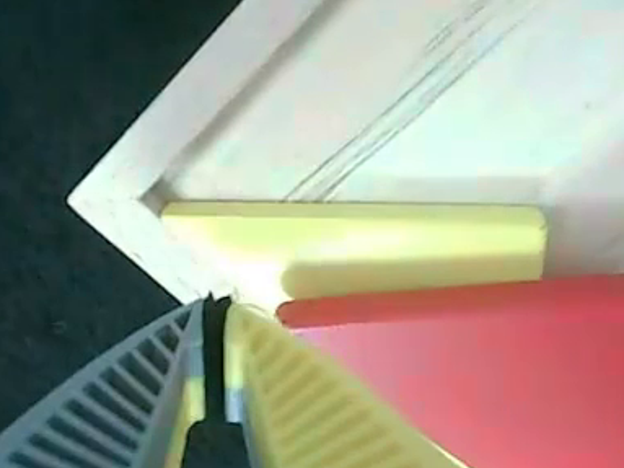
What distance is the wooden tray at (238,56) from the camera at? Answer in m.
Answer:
0.123 meters
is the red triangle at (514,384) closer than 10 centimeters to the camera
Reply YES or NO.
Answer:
NO
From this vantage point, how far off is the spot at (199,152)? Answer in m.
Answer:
0.133 meters
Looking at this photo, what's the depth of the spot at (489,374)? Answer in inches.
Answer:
5.3 inches
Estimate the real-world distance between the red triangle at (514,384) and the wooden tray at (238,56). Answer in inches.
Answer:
2.9 inches
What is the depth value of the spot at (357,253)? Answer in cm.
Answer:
13.8 centimeters
